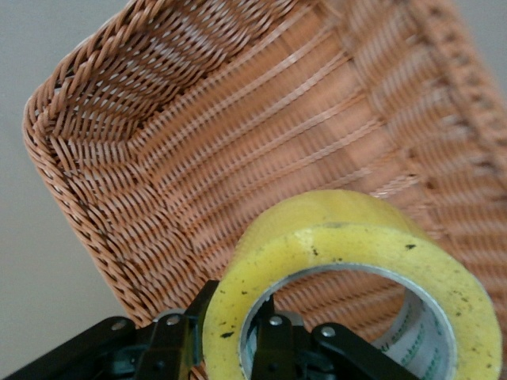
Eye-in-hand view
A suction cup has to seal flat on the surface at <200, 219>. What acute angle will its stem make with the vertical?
roughly 1°
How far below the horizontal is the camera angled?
roughly 76°
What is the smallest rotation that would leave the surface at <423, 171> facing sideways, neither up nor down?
roughly 28°
